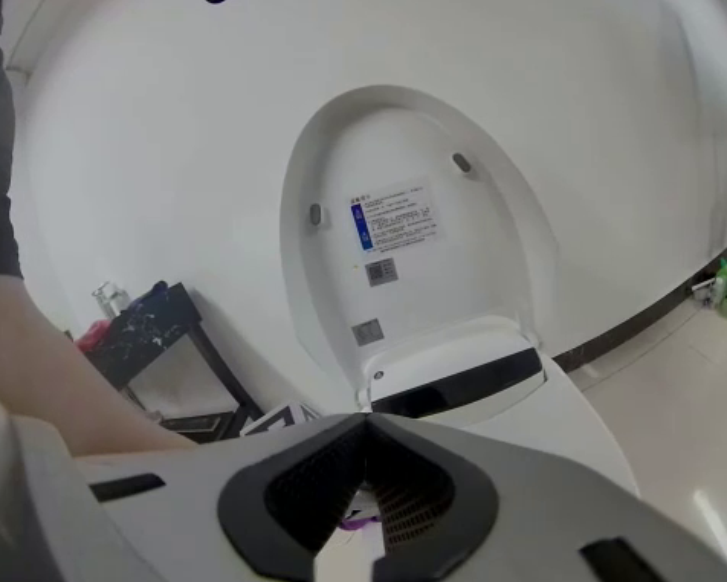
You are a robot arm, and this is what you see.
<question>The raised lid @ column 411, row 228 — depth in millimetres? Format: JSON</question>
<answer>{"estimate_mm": 376}</answer>
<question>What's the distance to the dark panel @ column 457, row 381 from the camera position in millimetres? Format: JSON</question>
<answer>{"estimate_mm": 353}</answer>
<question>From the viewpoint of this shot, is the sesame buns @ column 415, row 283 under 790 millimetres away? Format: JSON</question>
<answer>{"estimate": null}</answer>
